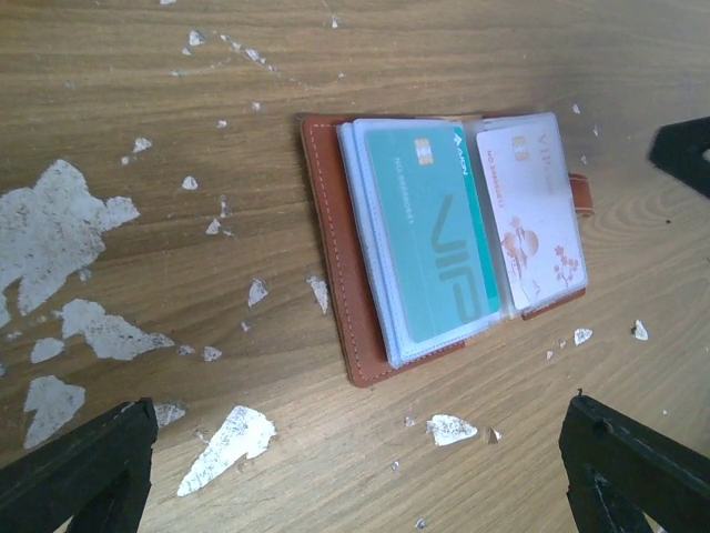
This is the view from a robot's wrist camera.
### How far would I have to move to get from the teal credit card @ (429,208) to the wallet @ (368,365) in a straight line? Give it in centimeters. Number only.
6.9

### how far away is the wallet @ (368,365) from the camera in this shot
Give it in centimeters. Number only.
16.8

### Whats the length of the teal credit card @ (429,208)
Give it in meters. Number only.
0.085

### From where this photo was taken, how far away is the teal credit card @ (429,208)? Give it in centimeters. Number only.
18.1

